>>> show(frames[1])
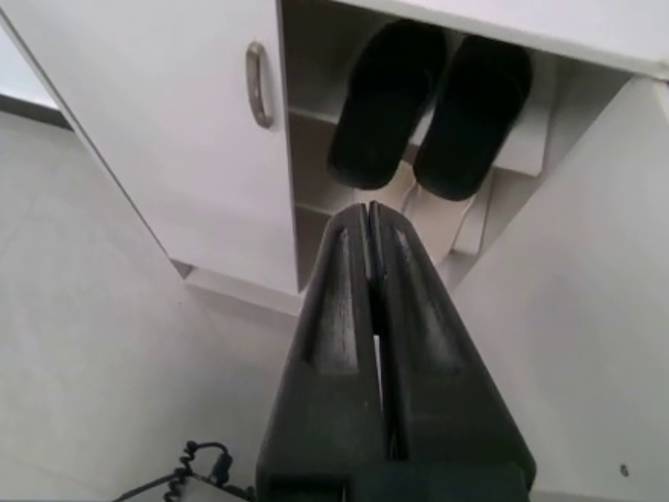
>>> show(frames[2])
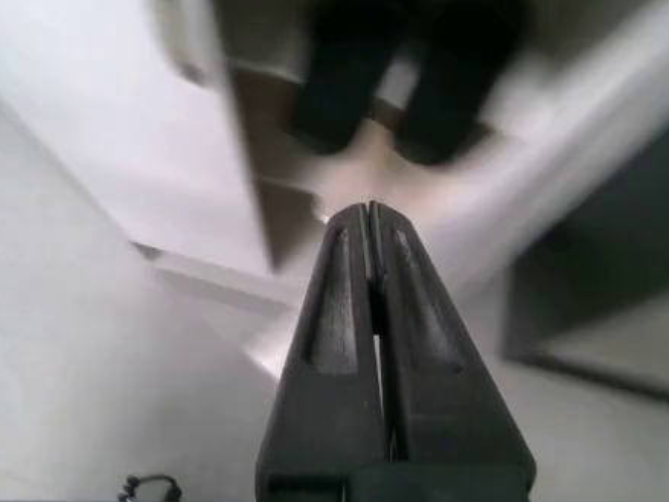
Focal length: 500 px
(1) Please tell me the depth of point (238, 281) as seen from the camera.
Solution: 38.1 inches.
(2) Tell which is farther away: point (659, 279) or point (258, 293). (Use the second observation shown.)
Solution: Point (258, 293).
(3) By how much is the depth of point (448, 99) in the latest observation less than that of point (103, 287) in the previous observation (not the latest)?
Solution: 25.4 inches.
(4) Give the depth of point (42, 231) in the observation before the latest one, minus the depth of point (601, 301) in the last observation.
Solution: 18.7 inches.
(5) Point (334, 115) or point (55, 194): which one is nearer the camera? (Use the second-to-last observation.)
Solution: Point (334, 115).
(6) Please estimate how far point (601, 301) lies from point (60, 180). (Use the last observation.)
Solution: 40.3 inches.
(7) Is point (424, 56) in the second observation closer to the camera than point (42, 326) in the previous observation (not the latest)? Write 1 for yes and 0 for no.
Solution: 1
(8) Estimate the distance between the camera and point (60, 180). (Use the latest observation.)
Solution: 40.7 inches.
